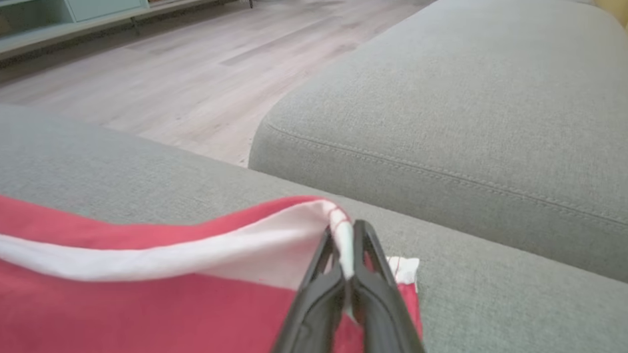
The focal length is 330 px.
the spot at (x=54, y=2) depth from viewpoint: 1.82 meters
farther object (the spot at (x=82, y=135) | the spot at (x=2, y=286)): The spot at (x=82, y=135)
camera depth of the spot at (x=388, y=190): 0.36 meters
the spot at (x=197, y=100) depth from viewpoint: 1.38 meters
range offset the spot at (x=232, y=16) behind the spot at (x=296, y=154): 2.21 meters
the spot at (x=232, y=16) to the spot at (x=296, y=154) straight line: 2.57 meters
